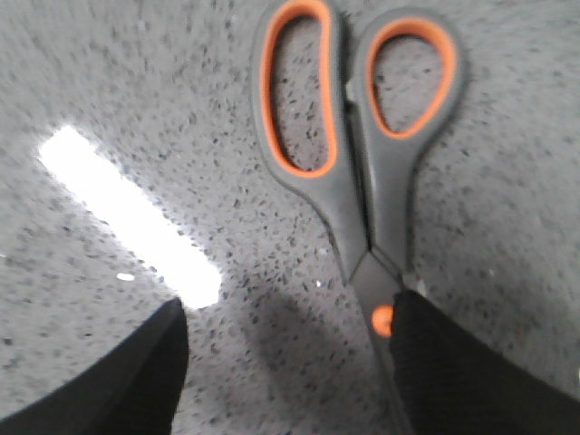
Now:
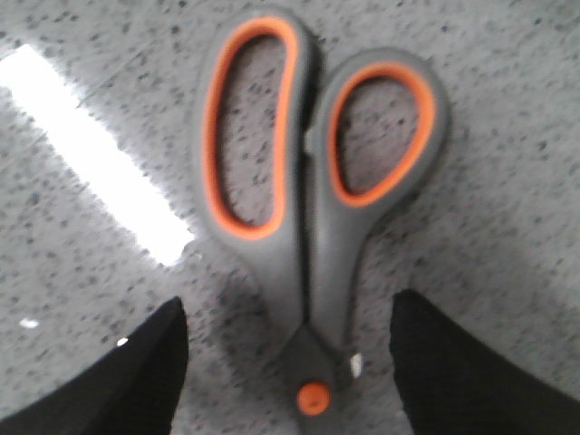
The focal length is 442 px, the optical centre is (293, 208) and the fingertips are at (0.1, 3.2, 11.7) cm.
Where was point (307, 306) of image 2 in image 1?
[369, 234]
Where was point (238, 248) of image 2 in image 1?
[301, 187]
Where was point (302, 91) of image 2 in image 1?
[338, 51]
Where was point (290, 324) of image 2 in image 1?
[356, 251]
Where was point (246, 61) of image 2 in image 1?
[288, 39]
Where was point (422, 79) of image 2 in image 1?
[439, 28]
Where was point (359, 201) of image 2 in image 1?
[401, 135]
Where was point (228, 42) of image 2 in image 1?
[274, 21]
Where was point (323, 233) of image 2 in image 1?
[374, 166]
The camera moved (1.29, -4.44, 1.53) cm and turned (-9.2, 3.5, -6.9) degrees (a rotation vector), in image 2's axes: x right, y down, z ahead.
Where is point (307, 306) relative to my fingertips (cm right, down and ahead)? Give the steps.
Match in image 1: (369, 234)
Lens distortion: small
Corrected for the turn = (369, 234) rotated by (9.2, -3.5, 6.9) degrees = (342, 170)
Parallax in y = 170 - 306 = -136 px
Pixels from centre = 170 - 208 = -38 px
Depth = (focal length · move down - pixels from centre · move ahead) / parallax = (442 · (-4.44) - (-38) · 1.53) / (-136) = (-1962.48 - (-58.14)) / (-136) = -1904.34 / (-136) = 14.0 cm
Right of the camera = (x - centre x) · depth / focal length = (307 - 293) · 14.0 / 442 = 0.4 cm
Down from the camera = (y - centre y) · depth / focal length = (306 - 208) · 14.0 / 442 = 3.1 cm
Offset = (right, down, depth) - fingertips = (0.4, 3.1, 14.0) - (0.1, 3.2, 11.7) = (0.3, -0.1, 2.3) cm
If I closed now, would that point be between the fingertips? no
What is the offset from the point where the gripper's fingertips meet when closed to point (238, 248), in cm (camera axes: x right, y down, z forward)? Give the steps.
Match in image 1: (301, 187)
Lens distortion: small
Corrected for the turn = (301, 187) rotated by (9.2, -3.5, 6.9) degrees = (281, 114)
Parallax in y = 114 - 248 = -134 px
Pixels from centre = 114 - 208 = -94 px
Depth = (focal length · move down - pixels from centre · move ahead) / parallax = (442 · (-4.44) - (-94) · 1.53) / (-134) = (-1962.48 - (-143.82)) / (-134) = -1818.66 / (-134) = 13.6 cm
Right of the camera = (x - centre x) · depth / focal length = (238 - 293) · 13.6 / 442 = -1.7 cm
Down from the camera = (y - centre y) · depth / focal length = (248 - 208) · 13.6 / 442 = 1.2 cm
Offset = (right, down, depth) - fingertips = (-1.7, 1.2, 13.6) - (0.1, 3.2, 11.7) = (-1.8, -2.0, 1.9) cm
If I closed now, would that point be between the fingertips? no
